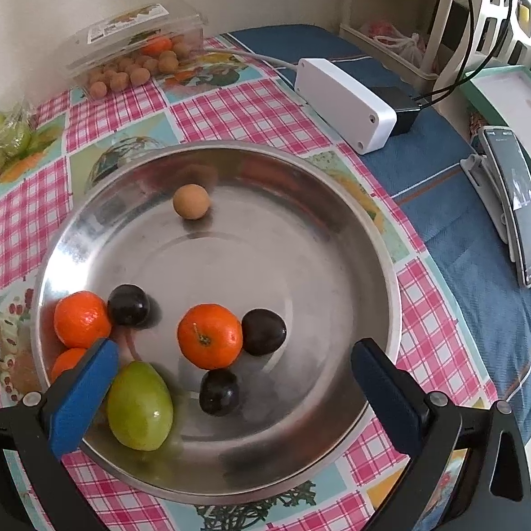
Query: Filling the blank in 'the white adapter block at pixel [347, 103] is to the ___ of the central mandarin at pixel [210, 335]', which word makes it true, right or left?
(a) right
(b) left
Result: a
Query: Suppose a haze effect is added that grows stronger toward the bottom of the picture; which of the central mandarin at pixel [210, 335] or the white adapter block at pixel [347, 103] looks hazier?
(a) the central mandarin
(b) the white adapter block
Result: a
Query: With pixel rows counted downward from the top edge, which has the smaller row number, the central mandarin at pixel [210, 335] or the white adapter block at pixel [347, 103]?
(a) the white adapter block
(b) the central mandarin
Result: a
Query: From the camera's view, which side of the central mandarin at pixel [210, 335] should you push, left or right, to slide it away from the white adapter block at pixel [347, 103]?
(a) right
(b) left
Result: a
